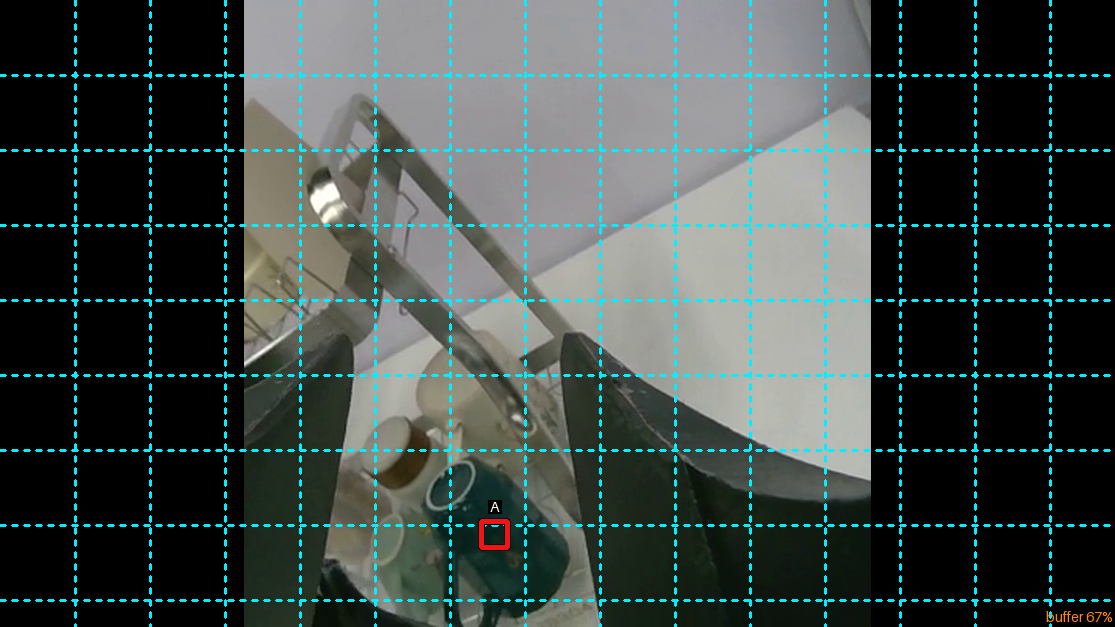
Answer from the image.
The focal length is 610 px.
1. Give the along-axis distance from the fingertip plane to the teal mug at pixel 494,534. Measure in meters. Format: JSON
{"result_m": 0.053}
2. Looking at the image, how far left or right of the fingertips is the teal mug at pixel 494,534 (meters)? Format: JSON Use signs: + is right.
{"right_m": 0.022}
